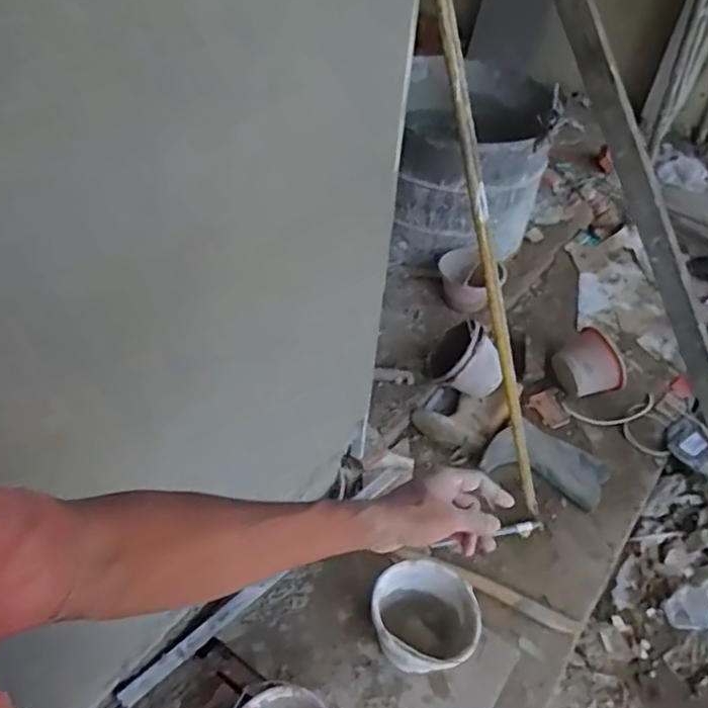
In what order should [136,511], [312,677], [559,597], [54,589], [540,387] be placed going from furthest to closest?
[540,387] > [559,597] > [312,677] > [136,511] > [54,589]

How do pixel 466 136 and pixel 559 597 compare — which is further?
pixel 559 597

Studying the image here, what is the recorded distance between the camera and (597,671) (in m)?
1.65

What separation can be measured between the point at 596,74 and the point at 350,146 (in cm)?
60.0

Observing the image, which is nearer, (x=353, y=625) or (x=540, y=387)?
(x=353, y=625)

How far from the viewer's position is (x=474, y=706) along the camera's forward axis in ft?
4.34

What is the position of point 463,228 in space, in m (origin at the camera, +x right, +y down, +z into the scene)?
(0.397, -0.454, 2.235)

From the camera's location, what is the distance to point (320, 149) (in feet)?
4.04

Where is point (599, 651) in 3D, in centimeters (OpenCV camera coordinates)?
(67.4, 81.8, 168.2)

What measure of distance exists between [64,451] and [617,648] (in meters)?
1.56

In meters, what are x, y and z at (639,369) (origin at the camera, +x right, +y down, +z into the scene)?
(1.044, 0.057, 2.239)

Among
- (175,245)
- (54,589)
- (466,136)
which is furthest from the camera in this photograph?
(466,136)

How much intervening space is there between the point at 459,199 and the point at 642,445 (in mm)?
1022

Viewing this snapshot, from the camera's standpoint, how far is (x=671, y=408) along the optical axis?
80.37 inches

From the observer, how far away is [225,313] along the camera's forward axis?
0.86 meters

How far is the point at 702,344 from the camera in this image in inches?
61.74

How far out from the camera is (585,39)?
4.398ft

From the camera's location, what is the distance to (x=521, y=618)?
1576mm

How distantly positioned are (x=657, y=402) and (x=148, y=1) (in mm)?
1899

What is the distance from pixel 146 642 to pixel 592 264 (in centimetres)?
217.5

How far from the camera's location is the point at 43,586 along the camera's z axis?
0.36 meters

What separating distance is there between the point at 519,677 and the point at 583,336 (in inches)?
43.50

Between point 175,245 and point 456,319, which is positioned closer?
point 175,245
